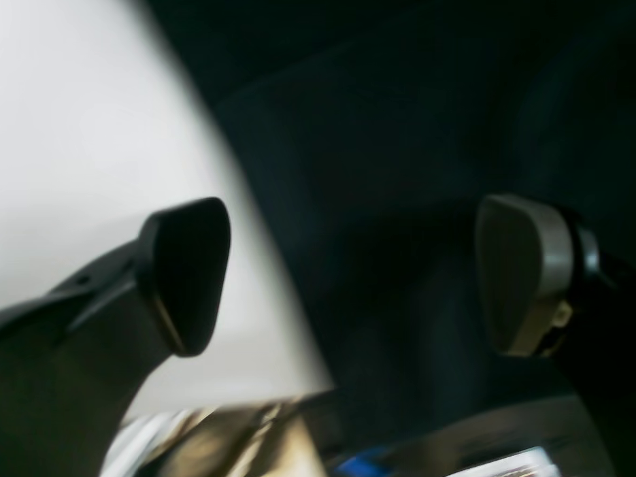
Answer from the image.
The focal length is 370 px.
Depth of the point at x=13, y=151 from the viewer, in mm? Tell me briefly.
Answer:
The point at x=13, y=151 appears at a camera distance of 195 mm.
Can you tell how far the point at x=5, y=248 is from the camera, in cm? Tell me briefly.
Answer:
Looking through the camera, the point at x=5, y=248 is about 22.8 cm away.
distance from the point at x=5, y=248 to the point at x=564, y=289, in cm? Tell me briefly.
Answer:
The point at x=564, y=289 lies at a distance from the point at x=5, y=248 of about 27.4 cm.
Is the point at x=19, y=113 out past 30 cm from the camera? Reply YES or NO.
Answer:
NO
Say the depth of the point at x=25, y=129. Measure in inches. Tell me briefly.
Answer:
The camera sees the point at x=25, y=129 at a depth of 7.3 in.
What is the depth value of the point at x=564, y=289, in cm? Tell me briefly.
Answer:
From the lens, the point at x=564, y=289 is about 6.2 cm away.
